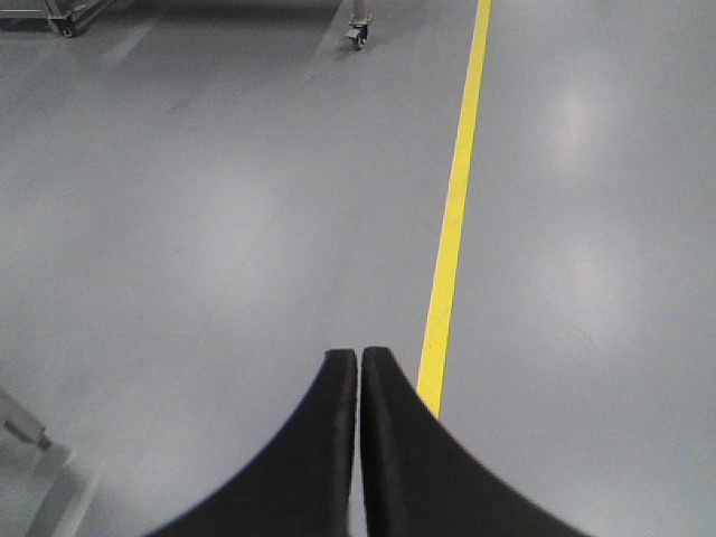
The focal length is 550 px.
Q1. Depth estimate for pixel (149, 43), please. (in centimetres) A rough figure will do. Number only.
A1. 254

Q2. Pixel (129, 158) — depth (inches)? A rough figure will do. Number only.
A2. 76

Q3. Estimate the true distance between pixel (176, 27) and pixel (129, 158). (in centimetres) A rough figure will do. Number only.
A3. 101

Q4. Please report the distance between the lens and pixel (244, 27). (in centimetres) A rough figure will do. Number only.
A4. 256

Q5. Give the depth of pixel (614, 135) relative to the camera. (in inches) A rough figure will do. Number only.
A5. 70

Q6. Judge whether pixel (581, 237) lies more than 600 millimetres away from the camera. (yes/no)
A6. Yes.

